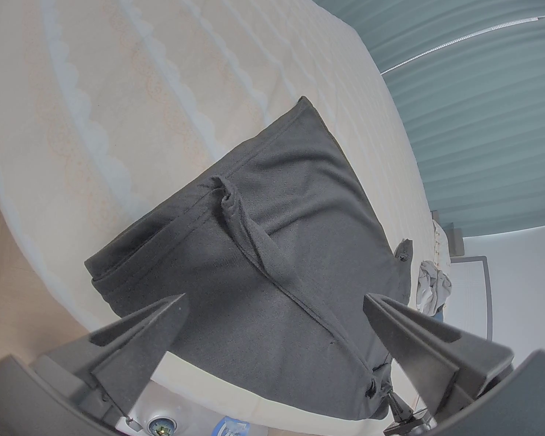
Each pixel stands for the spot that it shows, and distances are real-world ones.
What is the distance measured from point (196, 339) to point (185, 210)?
0.088 m

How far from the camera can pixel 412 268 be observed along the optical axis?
1.895 feet

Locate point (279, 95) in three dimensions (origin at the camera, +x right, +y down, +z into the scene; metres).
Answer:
(0.008, -0.151, 0.207)

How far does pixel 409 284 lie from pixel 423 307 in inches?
12.03

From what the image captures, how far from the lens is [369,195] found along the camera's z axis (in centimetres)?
34.7

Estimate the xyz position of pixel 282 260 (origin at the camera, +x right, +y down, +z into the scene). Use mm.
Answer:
(8, 37, 166)

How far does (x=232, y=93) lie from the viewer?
16.2 cm

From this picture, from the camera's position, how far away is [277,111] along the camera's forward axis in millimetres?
201

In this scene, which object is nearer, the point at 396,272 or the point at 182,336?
the point at 182,336

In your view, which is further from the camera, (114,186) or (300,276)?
(300,276)

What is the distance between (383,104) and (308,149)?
756 mm

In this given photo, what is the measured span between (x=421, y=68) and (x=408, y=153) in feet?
2.491

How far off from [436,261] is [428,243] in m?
0.263

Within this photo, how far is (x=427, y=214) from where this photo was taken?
1059mm

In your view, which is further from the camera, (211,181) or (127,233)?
(211,181)

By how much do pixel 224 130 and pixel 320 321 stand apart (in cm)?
21.2

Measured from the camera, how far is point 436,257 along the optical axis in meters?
1.068

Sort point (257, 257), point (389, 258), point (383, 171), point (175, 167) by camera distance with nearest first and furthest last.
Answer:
point (175, 167) → point (257, 257) → point (389, 258) → point (383, 171)

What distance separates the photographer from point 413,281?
0.571m

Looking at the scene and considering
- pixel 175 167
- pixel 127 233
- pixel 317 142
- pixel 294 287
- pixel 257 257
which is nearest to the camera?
pixel 127 233

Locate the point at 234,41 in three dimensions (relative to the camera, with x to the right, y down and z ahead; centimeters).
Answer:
(-4.6, -20.8, 16.9)

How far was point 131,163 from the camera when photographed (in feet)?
0.341

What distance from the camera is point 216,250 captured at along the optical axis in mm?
133
